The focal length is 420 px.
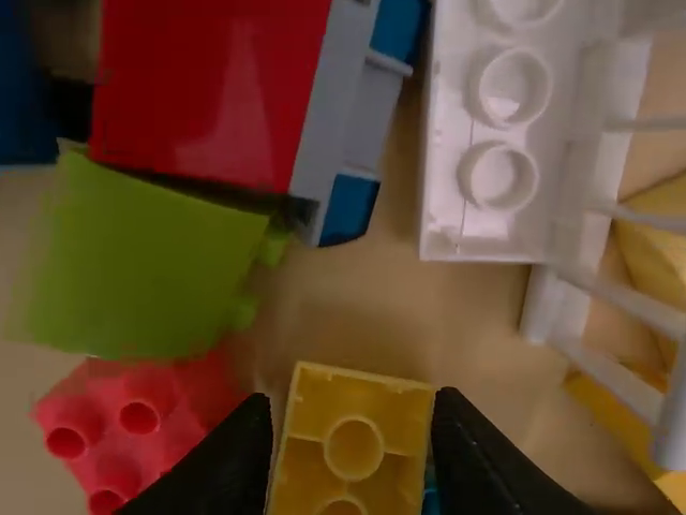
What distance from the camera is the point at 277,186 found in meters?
0.073

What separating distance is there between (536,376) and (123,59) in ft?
0.357

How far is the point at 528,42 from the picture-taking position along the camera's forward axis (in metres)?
0.075

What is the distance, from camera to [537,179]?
0.080m

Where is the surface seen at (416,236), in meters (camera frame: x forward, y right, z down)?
(0.087, 0.013, -0.005)

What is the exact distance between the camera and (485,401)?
108mm

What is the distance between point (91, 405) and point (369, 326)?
0.202 ft

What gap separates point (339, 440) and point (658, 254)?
77 mm

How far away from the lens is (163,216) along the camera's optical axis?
0.069 m

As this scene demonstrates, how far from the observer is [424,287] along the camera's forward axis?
99 mm

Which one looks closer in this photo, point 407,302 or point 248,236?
point 248,236

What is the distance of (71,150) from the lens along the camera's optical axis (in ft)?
0.202

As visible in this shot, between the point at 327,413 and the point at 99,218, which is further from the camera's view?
the point at 327,413

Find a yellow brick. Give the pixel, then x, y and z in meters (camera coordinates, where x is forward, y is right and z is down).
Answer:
(354, 449), at (0.086, 0.000, 0.039)

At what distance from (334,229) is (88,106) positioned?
0.187 feet

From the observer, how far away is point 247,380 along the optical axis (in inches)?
4.17

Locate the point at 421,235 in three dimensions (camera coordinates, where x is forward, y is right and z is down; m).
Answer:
(0.083, 0.014, -0.005)
